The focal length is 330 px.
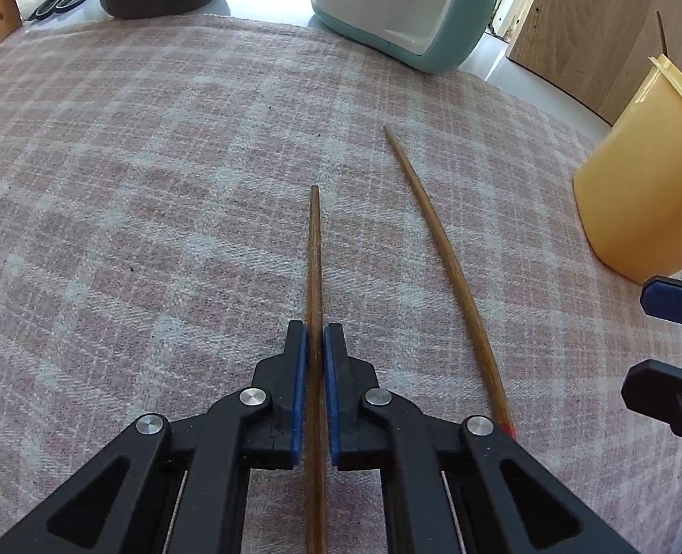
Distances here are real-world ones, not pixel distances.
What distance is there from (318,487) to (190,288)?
0.310ft

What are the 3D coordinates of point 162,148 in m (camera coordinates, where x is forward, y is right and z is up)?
(0.149, -0.095, 0.068)

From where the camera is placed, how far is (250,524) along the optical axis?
0.315 ft

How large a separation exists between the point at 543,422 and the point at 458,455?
0.355 feet

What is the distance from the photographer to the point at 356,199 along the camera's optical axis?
162 mm

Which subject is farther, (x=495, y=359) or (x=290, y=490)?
(x=495, y=359)

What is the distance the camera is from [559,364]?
0.152 meters

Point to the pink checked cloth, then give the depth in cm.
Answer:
(96, 178), 13.4 cm

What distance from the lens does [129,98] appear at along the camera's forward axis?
15.7 centimetres

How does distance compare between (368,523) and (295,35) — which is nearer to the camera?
(368,523)

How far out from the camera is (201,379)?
11.4 cm

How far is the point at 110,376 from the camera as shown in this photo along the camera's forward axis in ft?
0.340

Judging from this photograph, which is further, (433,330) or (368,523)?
(433,330)

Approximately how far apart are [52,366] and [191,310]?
0.071m

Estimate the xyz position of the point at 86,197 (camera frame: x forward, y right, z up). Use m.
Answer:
(0.128, -0.128, 0.038)

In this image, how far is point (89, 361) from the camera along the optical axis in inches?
4.06

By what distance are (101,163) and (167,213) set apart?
0.058 meters

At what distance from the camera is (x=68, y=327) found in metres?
0.105
